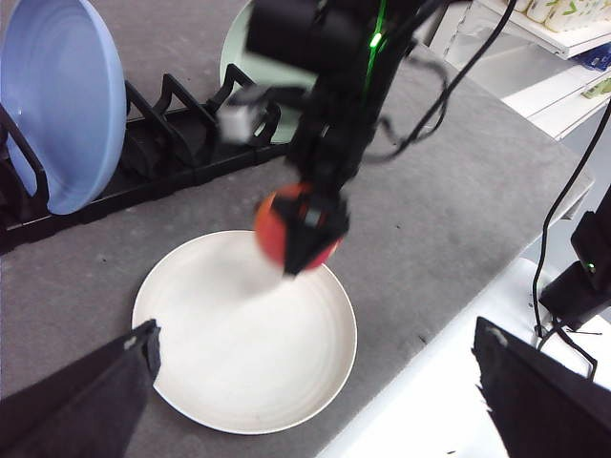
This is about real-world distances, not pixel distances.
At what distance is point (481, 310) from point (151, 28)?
0.665 metres

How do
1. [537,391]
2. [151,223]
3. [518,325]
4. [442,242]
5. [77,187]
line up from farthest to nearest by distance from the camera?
[442,242] > [518,325] > [151,223] > [77,187] > [537,391]

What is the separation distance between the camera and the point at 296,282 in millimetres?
466

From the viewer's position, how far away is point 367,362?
1.429 feet

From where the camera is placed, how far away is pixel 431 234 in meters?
0.589

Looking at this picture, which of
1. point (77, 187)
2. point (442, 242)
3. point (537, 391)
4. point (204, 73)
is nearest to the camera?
point (537, 391)

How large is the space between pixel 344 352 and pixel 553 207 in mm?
493

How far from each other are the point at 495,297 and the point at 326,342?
248 millimetres

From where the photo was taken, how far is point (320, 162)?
0.366 meters

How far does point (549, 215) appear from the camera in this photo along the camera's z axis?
69.9 cm

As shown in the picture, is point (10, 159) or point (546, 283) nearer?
point (10, 159)

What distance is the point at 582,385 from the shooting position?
0.291 feet

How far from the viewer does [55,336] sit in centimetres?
36.4

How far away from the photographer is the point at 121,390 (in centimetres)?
9.8

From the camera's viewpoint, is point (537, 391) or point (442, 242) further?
point (442, 242)

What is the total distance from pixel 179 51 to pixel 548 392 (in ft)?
2.418

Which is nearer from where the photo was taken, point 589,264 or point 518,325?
point 589,264

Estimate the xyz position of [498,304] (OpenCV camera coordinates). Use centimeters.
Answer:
(22.5, 9.5, 54.1)

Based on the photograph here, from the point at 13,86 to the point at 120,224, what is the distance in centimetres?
17.5

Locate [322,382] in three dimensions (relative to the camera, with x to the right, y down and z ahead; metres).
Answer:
(0.004, 0.141, 0.396)

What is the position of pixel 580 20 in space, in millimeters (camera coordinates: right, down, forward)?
(939, -742, 1548)

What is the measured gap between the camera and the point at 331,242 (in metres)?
0.390

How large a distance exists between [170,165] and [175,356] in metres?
0.212
